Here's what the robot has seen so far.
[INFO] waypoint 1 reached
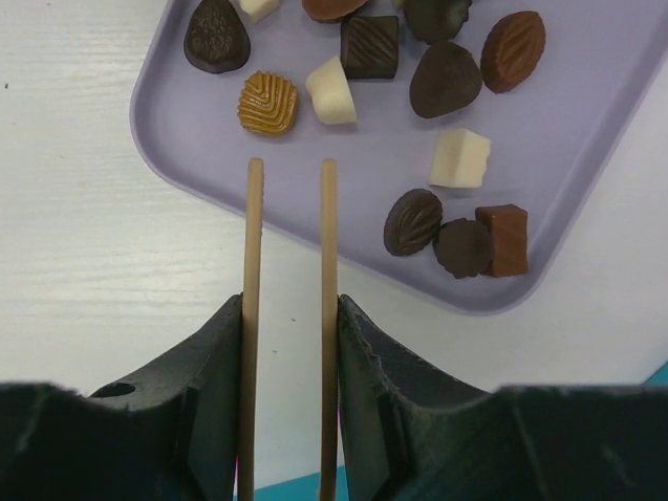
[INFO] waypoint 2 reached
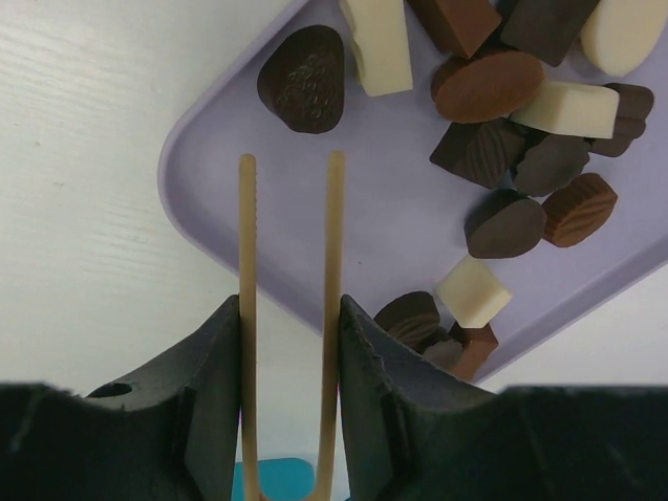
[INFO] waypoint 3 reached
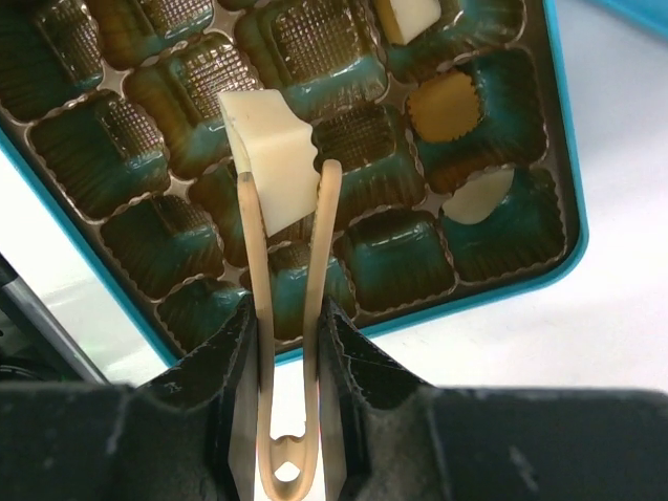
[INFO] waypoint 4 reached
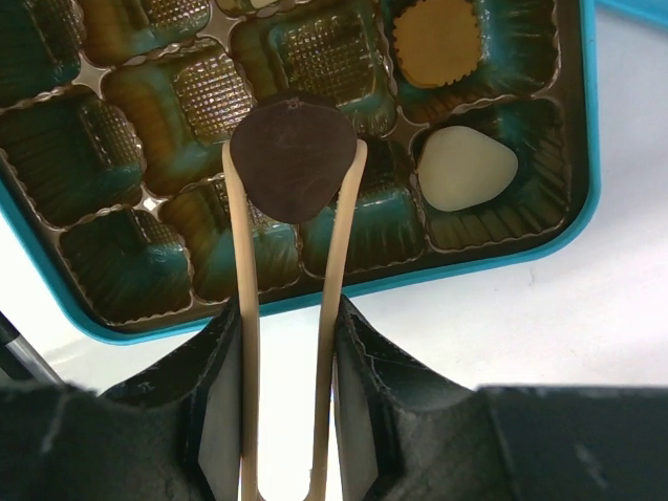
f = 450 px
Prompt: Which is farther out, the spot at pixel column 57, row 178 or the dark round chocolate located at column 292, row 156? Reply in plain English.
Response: Of the pair the spot at pixel column 57, row 178 and the dark round chocolate located at column 292, row 156, the one farther out is the spot at pixel column 57, row 178.

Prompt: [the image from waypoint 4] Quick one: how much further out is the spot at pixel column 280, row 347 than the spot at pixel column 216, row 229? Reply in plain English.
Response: Along the optical axis, the spot at pixel column 280, row 347 is offset behind the spot at pixel column 216, row 229 by 5.3 cm.

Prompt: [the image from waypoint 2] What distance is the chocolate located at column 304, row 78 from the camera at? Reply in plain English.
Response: The depth of the chocolate located at column 304, row 78 is 14.3 cm.

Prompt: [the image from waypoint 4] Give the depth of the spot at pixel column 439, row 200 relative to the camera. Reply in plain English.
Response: The spot at pixel column 439, row 200 sits 17.0 cm from the camera.

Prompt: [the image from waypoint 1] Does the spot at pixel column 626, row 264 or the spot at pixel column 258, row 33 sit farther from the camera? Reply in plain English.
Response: Comparing the spot at pixel column 258, row 33 and the spot at pixel column 626, row 264, the more distant object is the spot at pixel column 626, row 264.

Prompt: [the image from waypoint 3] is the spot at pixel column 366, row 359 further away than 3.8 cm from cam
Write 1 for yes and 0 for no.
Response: 1

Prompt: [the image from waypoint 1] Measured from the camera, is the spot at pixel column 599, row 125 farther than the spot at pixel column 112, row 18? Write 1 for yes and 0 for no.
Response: 1

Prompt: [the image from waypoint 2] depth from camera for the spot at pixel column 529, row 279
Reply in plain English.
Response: Seen from the camera, the spot at pixel column 529, row 279 lies at a depth of 24.6 cm.

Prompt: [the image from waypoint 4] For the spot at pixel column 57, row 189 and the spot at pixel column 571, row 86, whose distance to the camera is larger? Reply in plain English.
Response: Of the spot at pixel column 57, row 189 and the spot at pixel column 571, row 86, the more remote from the camera is the spot at pixel column 57, row 189.

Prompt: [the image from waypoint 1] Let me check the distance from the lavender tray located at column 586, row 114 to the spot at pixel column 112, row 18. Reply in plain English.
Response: A string stretched from the lavender tray located at column 586, row 114 to the spot at pixel column 112, row 18 would measure 23.6 cm.

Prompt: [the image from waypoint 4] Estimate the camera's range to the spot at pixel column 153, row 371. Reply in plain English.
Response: Relative to the camera, the spot at pixel column 153, row 371 sits at a depth of 8.2 cm.

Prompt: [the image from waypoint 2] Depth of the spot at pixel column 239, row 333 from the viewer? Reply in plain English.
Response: The camera depth at the spot at pixel column 239, row 333 is 12.1 cm.

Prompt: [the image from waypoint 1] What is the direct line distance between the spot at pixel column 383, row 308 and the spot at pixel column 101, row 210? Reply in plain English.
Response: Measured in 3D, the distance from the spot at pixel column 383, row 308 to the spot at pixel column 101, row 210 is 15.4 cm.

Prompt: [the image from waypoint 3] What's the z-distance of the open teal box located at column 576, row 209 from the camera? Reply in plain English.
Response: Relative to the camera, the open teal box located at column 576, row 209 sits at a depth of 17.1 cm.

